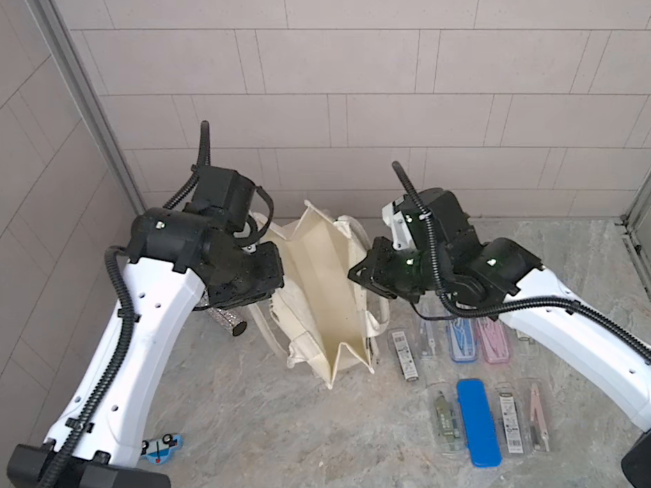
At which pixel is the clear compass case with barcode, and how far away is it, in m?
(511, 406), 0.903 m
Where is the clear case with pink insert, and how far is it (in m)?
(539, 430), 0.881 m
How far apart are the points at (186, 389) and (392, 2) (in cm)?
77.4
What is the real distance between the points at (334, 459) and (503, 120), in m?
0.728
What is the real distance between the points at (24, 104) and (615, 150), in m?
1.122
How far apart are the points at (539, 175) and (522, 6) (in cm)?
38.7
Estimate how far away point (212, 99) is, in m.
1.001
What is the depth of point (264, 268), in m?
0.657
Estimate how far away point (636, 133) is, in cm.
106.5
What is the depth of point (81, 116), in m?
0.987
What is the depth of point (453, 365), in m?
0.971
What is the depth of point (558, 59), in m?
0.952
